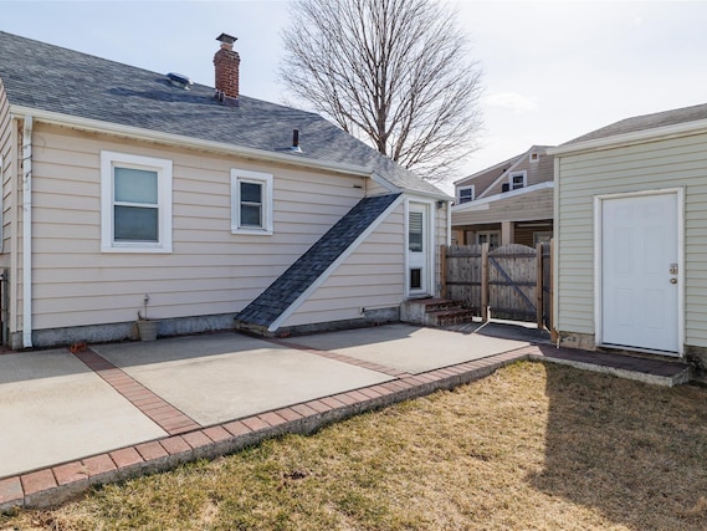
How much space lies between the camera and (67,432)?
3.13 metres

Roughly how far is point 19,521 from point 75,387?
7.34 ft

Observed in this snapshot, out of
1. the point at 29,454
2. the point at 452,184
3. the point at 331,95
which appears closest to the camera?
the point at 29,454

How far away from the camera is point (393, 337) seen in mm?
7282

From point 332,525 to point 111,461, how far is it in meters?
1.44

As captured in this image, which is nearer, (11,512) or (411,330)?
(11,512)

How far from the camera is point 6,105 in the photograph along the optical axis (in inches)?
250

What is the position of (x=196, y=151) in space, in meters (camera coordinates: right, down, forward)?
(-2.65, -1.94, 7.43)

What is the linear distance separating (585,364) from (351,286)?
160 inches

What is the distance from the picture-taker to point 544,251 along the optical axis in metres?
8.97

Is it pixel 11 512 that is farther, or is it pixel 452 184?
pixel 452 184

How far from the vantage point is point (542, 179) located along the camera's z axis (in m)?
22.3

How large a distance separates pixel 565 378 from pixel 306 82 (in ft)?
66.3

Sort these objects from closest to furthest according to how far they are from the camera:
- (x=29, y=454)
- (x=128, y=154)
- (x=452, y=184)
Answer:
1. (x=29, y=454)
2. (x=128, y=154)
3. (x=452, y=184)

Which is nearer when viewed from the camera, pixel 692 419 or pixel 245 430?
pixel 245 430

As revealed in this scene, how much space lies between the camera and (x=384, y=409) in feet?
13.3

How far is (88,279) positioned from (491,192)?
22.3 meters

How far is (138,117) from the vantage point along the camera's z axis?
706cm

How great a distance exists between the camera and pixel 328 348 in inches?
247

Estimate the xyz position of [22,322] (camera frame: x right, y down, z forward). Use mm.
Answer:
(-4425, 765, 5860)

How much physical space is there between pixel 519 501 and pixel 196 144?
6.72m

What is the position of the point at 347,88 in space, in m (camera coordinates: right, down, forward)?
(-0.30, -8.59, 21.40)

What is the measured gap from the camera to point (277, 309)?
24.6 feet
